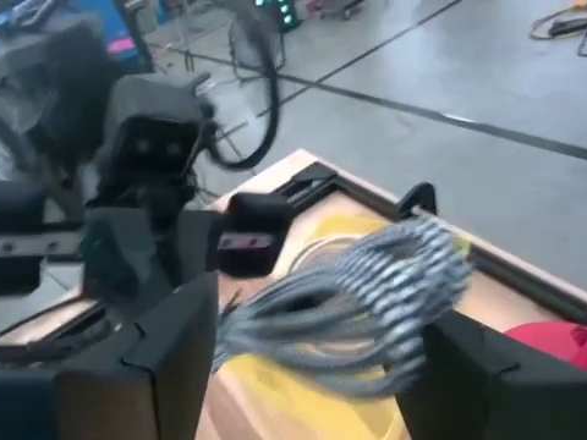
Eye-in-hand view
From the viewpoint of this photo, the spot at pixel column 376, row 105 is 2.962 meters away.
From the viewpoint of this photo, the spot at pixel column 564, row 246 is 1.580 meters away.
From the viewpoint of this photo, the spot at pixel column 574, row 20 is 3.061 meters away.
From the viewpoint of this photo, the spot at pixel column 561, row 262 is 1.526 meters away.
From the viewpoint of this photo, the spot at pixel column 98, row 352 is 0.061 meters away.
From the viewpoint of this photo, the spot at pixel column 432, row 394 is 0.077 meters away.
